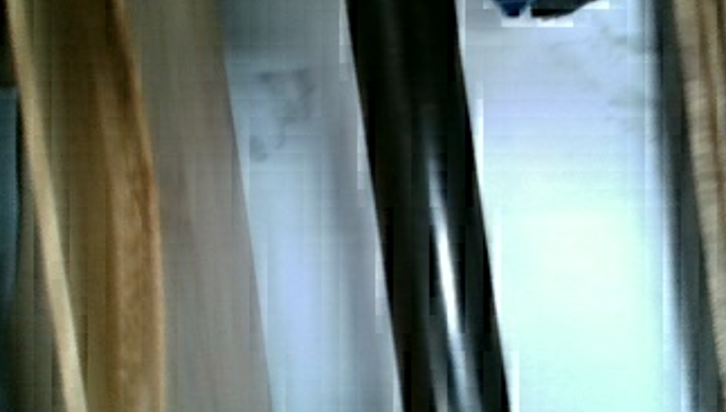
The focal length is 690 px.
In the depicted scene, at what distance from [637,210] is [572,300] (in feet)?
0.115

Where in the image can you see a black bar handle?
(419,257)

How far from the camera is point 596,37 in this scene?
213 millimetres

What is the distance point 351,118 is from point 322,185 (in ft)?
0.075

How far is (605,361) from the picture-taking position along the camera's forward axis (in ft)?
0.716

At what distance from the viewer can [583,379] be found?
21.9cm

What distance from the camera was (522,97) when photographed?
0.705 feet

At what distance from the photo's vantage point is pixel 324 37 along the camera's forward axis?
212 millimetres

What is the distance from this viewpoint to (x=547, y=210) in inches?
8.52

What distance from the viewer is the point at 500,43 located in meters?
0.214

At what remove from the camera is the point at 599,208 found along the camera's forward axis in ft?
0.708

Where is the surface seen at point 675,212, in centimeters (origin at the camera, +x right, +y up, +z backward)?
(9.8, -0.2, -21.5)

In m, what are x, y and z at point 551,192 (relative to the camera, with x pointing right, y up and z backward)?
(0.060, 0.004, -0.216)

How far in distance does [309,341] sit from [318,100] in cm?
7.5
